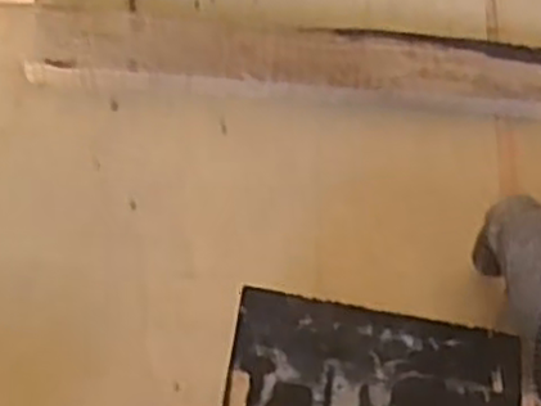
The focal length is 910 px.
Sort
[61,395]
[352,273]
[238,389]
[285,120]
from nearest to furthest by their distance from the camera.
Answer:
[238,389]
[61,395]
[352,273]
[285,120]

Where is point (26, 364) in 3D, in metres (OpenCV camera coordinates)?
(-0.118, 0.078, 0.432)

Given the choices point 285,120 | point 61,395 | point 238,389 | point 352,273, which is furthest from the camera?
point 285,120

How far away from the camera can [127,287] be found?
463mm

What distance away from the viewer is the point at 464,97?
54.6 cm

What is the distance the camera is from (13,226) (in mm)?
472

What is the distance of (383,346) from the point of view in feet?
1.188

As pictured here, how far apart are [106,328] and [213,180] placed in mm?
107

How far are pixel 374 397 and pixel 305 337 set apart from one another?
0.118ft

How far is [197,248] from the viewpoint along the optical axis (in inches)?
18.95

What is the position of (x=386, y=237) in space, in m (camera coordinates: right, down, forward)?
(0.062, 0.018, 0.490)

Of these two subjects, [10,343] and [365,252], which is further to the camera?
[365,252]

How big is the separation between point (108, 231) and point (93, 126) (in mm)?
73

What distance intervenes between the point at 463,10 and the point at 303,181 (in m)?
0.186

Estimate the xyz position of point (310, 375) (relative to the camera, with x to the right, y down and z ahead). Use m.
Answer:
(0.016, 0.068, 0.353)

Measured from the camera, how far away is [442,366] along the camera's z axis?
362 mm

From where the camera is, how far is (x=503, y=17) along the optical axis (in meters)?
0.608

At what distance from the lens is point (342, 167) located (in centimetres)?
51.2

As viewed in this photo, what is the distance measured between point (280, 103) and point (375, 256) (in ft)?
0.357

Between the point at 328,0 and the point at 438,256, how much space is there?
0.203m

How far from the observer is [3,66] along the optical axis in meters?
0.538

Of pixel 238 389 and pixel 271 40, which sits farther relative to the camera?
pixel 271 40

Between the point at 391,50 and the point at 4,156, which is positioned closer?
the point at 4,156
